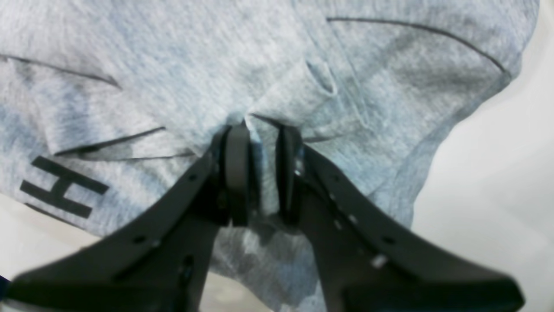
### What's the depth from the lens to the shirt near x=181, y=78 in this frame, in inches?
It's roughly 4.4 inches from the lens.

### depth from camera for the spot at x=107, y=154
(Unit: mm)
118 millimetres, roughly.

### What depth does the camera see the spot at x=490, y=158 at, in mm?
149 millimetres from the camera.

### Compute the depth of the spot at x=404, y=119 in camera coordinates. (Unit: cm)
Close to 12.7 centimetres.

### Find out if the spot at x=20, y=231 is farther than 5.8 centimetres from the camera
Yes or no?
yes

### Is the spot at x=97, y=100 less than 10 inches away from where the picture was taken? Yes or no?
yes

